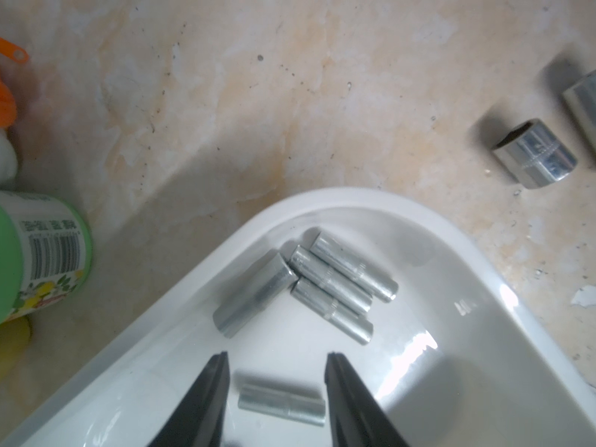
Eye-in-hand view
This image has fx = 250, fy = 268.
Input: what is distance of point (193, 320) to the camera
(in millimetres) Tell me briefly.
Output: The distance from the camera to point (193, 320) is 142 mm.
Input: I'd like the distance from the camera to point (201, 37). (in millimetres) Answer in a sentence.
Output: The distance between the camera and point (201, 37) comes out to 141 mm.
Input: What is the direct line distance between point (53, 138) and point (192, 378)? (in millimetres) Answer in a sentence.
Output: The vector from point (53, 138) to point (192, 378) has a length of 161 mm.
Input: Checking: how far is point (53, 138) from my camera right now? (in millimetres) Tell me briefly.
Output: The distance from the camera to point (53, 138) is 145 mm.
Input: Please compute the straight-line distance between point (392, 345) and point (201, 37). (in millimetres) Tell me briefly.
Output: The 3D distance between point (392, 345) and point (201, 37) comes to 195 mm.
Input: Is point (392, 345) nearer than 350 mm to the camera or not? Return a boolean.
Output: true
Input: So how far away from us is point (429, 56) in this picture? (in millimetres) Answer in a sentence.
Output: The distance between the camera and point (429, 56) comes out to 138 mm.
Input: Tell me the distance between point (27, 346) and point (429, 56). (in millimetres) Tell me briefly.
Output: Straight-line distance, point (27, 346) to point (429, 56): 289 mm.
